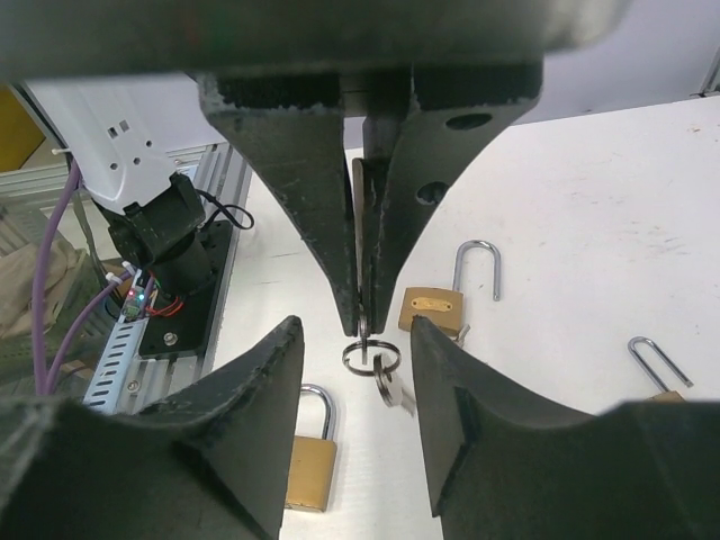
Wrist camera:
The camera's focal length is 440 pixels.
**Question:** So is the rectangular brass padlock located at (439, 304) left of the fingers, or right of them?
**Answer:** Right, that's it.

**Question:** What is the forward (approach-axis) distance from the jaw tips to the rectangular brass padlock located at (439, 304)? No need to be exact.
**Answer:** Around 16 centimeters forward.

